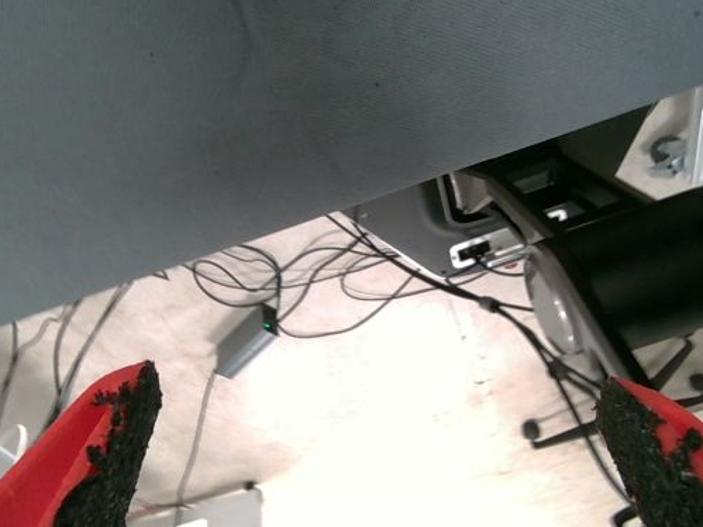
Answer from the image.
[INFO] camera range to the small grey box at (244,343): 1.4 m
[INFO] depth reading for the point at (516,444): 2.0 m
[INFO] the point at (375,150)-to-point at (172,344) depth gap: 1.2 m
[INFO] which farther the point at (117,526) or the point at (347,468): The point at (347,468)
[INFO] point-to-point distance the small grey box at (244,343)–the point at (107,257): 1.2 m
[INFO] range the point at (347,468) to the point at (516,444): 0.6 m
